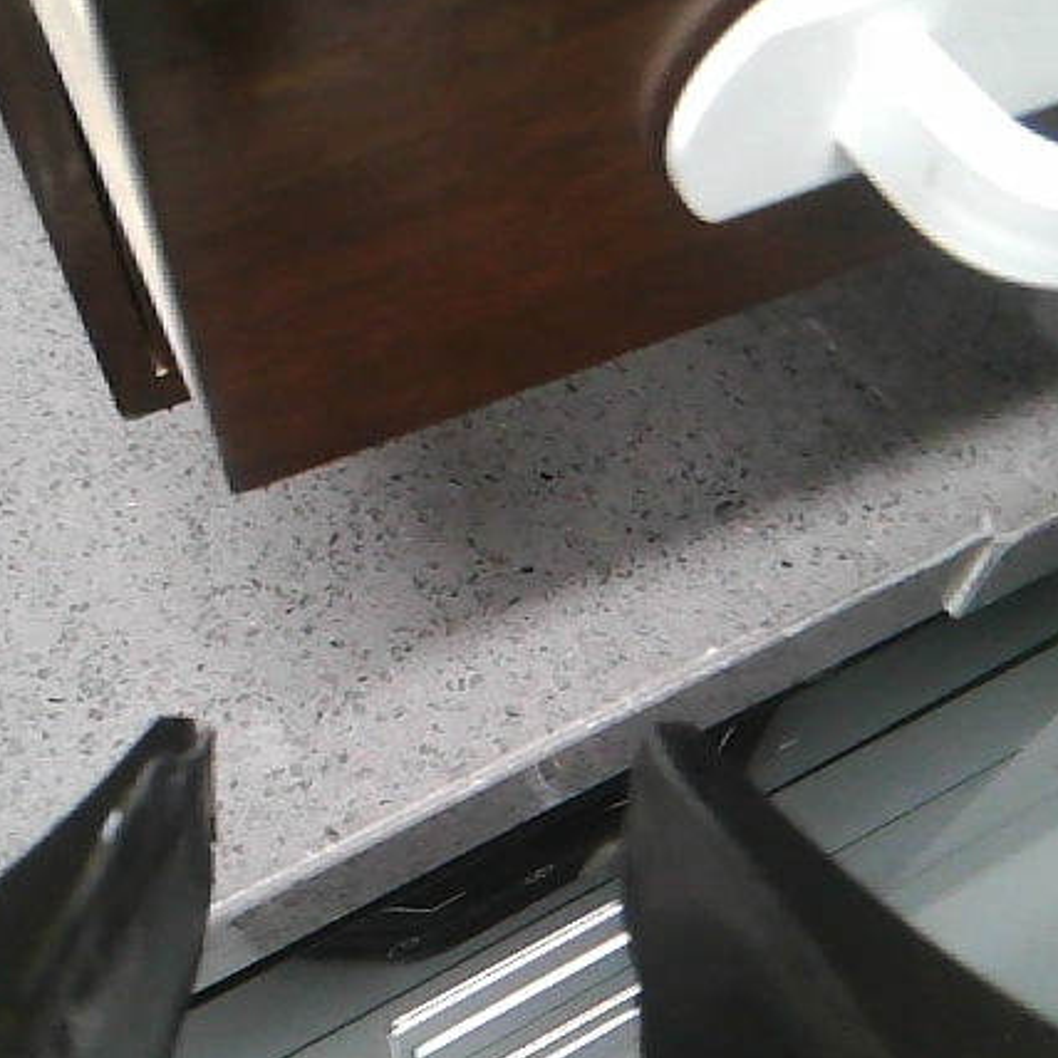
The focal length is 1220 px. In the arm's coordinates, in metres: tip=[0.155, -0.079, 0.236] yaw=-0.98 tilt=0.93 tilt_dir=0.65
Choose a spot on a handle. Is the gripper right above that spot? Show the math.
Handle: at (922, 100)
Spot straight below the gripper: (447, 1023)
Offset right in the image ≈ 0.052 m
Offset up in the image ≈ 0.067 m
Image right, in the arm's axes = (cos(yaw), sin(yaw)) = (cos(-0.98), sin(-0.98)) = (0.557, -0.830)
Image up, in the arm's axes = (-sin(yaw), cos(yaw)) = (0.830, 0.557)
Move = offset right * image right + offset up * image up = 0.052 * (0.557, -0.830) + 0.067 * (0.830, 0.557) = (0.085, -0.006) m
Goal = tip + move = (0.155, -0.079) + (0.085, -0.006) = (0.240, -0.085) m
Distance to move = sqrt(0.085^2 + (-0.006)^2) = 0.085 m
Lined up (within 0.02 m)? 0.085 >= 0.02, so no
